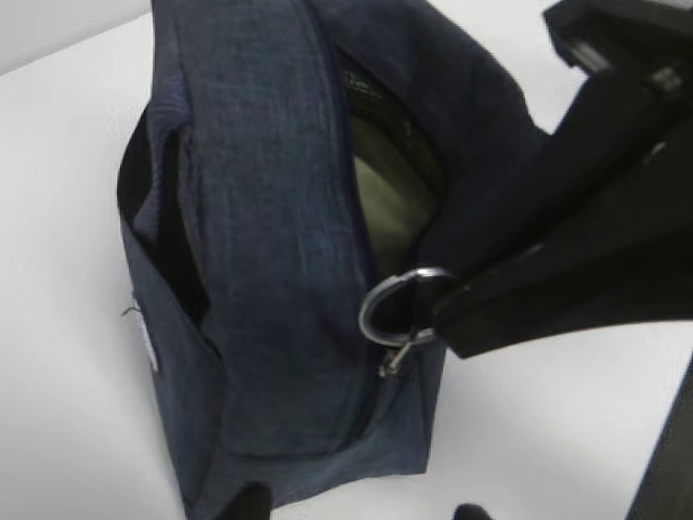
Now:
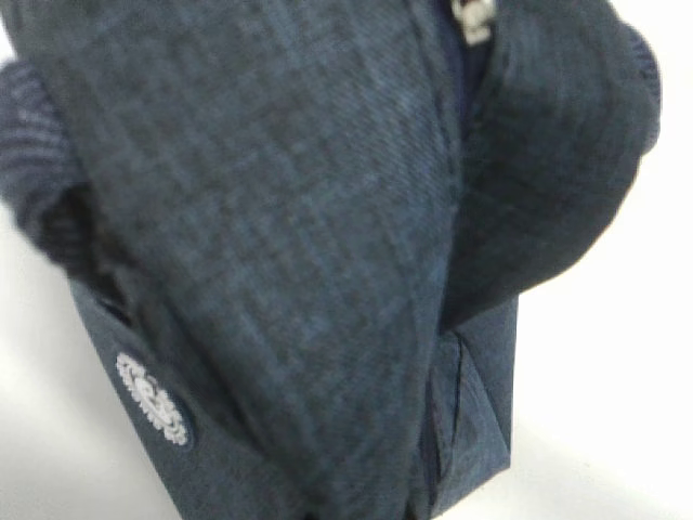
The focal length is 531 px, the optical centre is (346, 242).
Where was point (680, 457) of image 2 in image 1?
[638, 449]
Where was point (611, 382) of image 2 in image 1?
[577, 384]
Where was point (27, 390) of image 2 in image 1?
[109, 368]
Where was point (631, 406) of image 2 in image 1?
[595, 404]
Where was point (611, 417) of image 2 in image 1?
[575, 412]
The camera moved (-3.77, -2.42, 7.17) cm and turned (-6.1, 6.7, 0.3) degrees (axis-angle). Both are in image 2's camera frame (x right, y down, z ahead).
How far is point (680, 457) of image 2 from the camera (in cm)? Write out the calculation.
Same point in image 1: (638, 449)
Lens distortion: small
With the camera's turn undone = (638, 449) rotated by (6.1, -6.7, -0.3) degrees = (554, 376)
Disparity in x = 554 - 680 = -126 px
Pixels from centre = 554 - 346 = 208 px
Depth = (focal length * move right - pixels from centre * move ahead) / disparity = (531 * (-3.77) - 208 * 7.17) / (-126) = (-2001.87 - 1491.36) / (-126) = -3493.23 / (-126) = 27.7 cm
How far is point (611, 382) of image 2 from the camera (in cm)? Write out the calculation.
Same point in image 1: (577, 384)
Lens distortion: small
With the camera's turn undone = (577, 384) rotated by (6.1, -6.7, -0.3) degrees = (503, 319)
Disparity in x = 503 - 611 = -108 px
Pixels from centre = 503 - 346 = 157 px
Depth = (focal length * move right - pixels from centre * move ahead) / disparity = (531 * (-3.77) - 157 * 7.17) / (-108) = (-2001.87 - 1125.69) / (-108) = -3127.56 / (-108) = 29.0 cm
